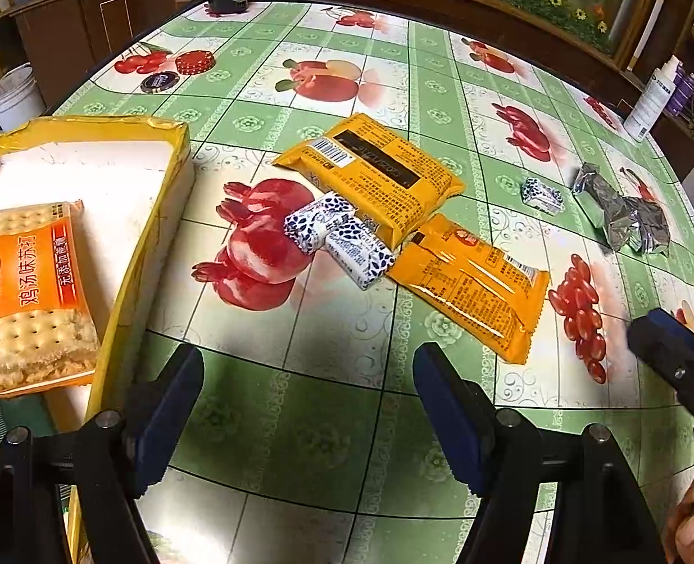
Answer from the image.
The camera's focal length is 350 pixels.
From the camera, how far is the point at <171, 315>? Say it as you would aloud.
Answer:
Fifteen centimetres
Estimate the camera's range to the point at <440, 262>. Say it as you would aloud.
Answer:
Eighteen centimetres
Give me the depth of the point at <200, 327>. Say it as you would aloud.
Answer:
Fifteen centimetres
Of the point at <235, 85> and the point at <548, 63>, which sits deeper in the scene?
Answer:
The point at <548, 63>
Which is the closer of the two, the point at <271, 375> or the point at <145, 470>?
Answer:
The point at <145, 470>
